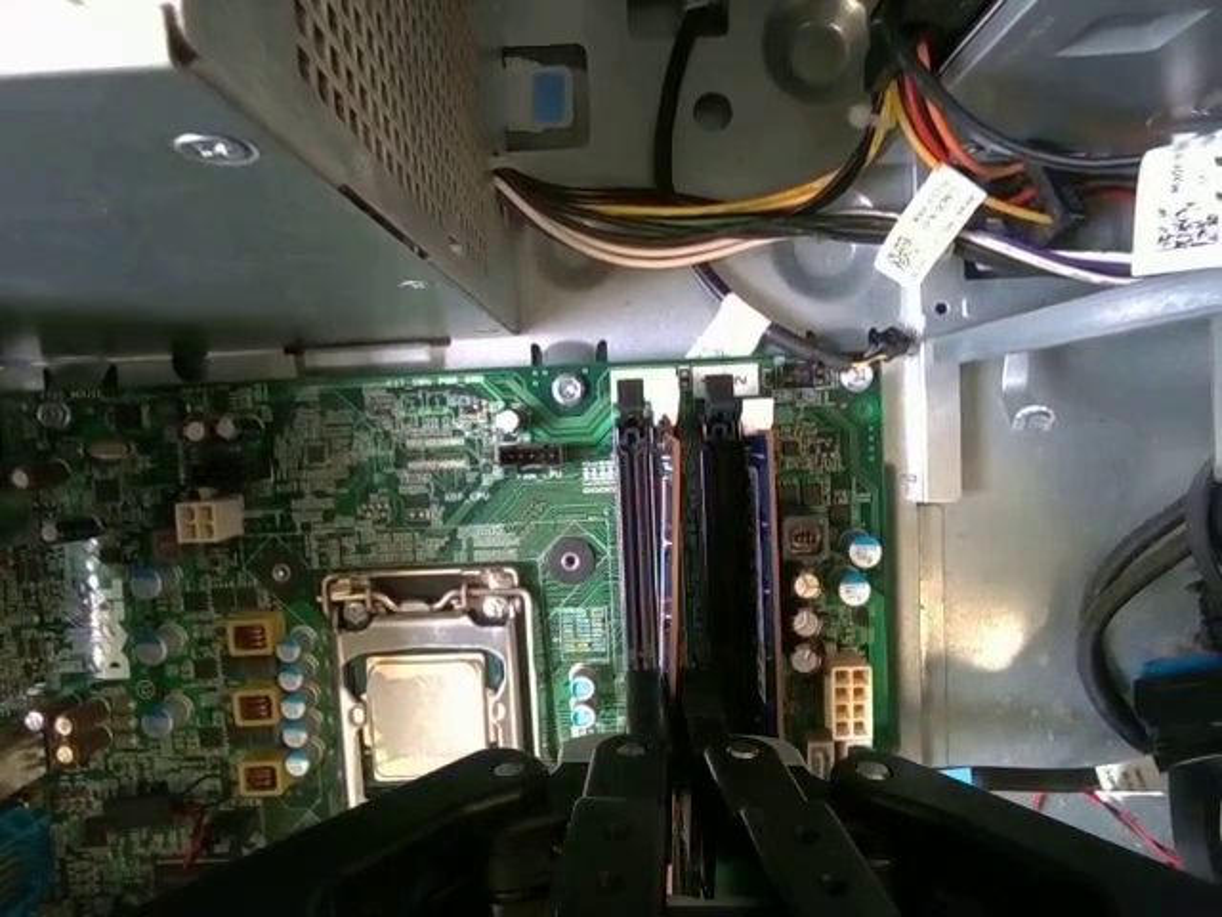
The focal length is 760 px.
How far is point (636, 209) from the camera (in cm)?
18.4
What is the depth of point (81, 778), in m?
0.199
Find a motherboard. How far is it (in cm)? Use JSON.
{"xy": [287, 597], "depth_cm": 19.5}
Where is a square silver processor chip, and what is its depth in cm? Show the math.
Position in the image: (426, 702)
Opposite edges: (368, 719), (488, 714)
Size in the image = √((488 − 368)² + (719 − 714)²) = 120 px
True size ≈ 3.1 cm
Depth = focal length × true size ÷ size in the image = 760 × 3.1 ÷ 120 = 19.6 cm
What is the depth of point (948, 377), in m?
0.194
